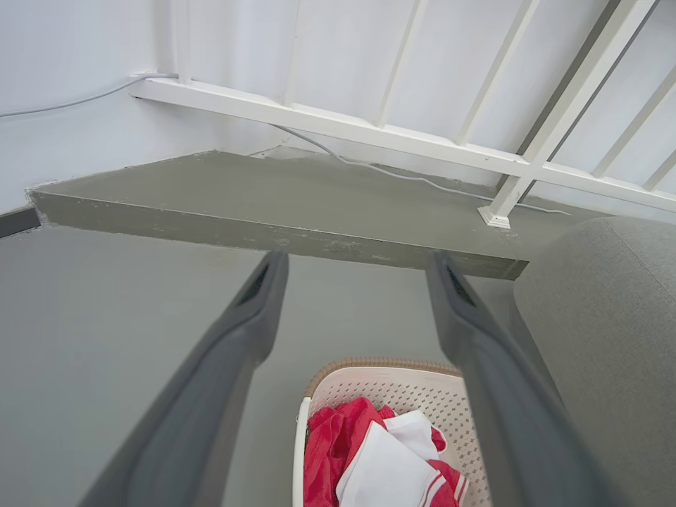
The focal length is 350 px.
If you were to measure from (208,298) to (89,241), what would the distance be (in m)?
0.252

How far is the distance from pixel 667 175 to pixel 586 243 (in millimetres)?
600

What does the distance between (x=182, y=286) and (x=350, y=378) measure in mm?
349

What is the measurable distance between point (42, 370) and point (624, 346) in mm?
791

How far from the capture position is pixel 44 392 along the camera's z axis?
45.3 centimetres

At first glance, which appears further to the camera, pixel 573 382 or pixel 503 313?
pixel 503 313

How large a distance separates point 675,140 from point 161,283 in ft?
4.161

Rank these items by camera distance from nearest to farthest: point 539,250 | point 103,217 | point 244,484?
point 244,484, point 103,217, point 539,250

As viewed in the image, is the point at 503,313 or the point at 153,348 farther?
the point at 503,313

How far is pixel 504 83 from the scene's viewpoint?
2.837 ft

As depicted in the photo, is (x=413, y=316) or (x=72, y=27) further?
(x=413, y=316)

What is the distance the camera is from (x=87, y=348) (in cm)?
50.7

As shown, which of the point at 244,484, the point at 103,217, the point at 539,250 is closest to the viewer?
the point at 244,484

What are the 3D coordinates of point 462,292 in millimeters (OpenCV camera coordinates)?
(31, 10, 86)

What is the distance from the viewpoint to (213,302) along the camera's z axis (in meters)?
0.613

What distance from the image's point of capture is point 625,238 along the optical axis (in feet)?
1.667

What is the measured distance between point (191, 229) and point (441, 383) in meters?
0.522

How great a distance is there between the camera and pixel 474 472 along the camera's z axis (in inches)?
18.68

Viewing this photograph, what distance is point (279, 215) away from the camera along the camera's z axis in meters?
0.713

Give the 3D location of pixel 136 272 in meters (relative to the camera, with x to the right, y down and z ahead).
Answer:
(-0.358, 0.034, 0.614)

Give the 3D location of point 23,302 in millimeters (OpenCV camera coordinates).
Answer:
(-488, 76, 526)

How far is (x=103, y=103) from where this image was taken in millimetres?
580

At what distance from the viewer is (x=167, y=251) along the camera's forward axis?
664 mm
